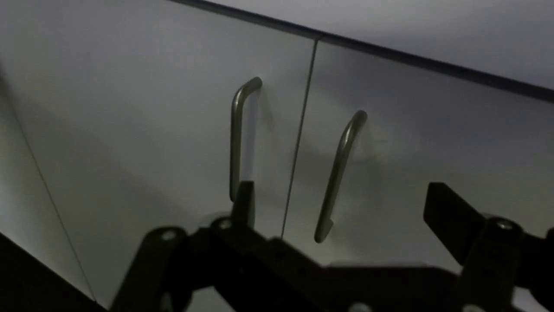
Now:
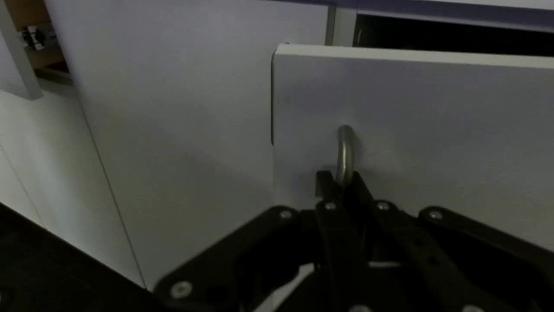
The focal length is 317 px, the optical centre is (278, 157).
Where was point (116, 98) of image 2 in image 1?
[50, 105]
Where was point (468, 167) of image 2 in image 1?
out of view
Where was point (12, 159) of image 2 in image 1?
out of view
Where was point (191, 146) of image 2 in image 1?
[141, 173]
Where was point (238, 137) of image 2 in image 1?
[195, 174]
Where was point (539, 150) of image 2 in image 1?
out of view
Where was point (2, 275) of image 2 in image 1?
out of view
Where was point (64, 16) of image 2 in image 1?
out of view
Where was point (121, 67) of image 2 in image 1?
[54, 71]
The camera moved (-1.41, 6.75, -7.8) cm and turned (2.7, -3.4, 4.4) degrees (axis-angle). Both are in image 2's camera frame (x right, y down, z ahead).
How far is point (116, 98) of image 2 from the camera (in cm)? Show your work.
Same point in image 1: (50, 105)
Lens distortion: small
Corrected for the turn = (50, 105) rotated by (-2.7, 3.4, -4.4) degrees = (76, 138)
Shift in x = 76 − 116 = -40 px
Pixels from centre = 76 − 278 = -202 px
Depth = (focal length × move right − pixels from centre × move ahead) / shift = (317 × (-1.41) − (-202) × (-7.8)) / (-40) = (-446.97 − 1575.6) / (-40) = -2022.57 / (-40) = 50.6 cm
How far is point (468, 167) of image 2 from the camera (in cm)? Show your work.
Same point in image 1: out of view, so can't triangulate
Depth ≈ 17.6 cm
